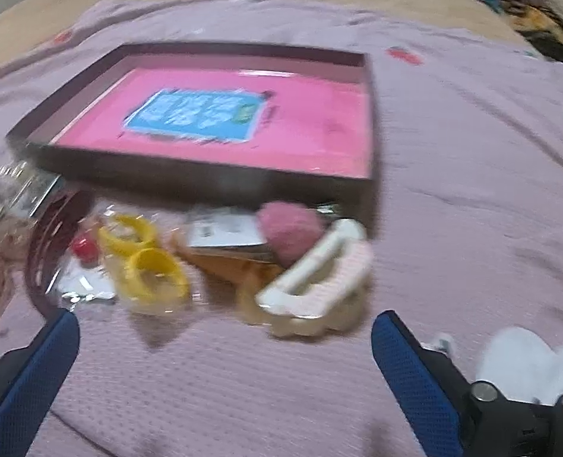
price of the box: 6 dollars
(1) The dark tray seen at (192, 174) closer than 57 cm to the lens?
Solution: Yes
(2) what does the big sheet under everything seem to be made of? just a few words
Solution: some kind of fabric
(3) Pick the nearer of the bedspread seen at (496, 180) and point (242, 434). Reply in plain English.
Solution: Point (242, 434), by the look of it.
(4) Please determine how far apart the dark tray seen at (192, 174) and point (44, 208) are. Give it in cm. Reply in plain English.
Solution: It's about 11.1 cm.
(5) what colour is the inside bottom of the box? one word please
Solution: pink
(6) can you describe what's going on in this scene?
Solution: an open box with dark sides and a bright base sits on a pale purplish cloth, with a light blue rectangular item inside it. a jumble of small things is piled in front of it, including some yellow loops and a fuzzy pink ball-like thing. parts of a gripper with blue pads show at the bottom edges.
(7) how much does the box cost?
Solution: the box costs 6 dollars.
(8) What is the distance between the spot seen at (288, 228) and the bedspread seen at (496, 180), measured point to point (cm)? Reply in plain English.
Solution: Around 20.0 cm, point to point.
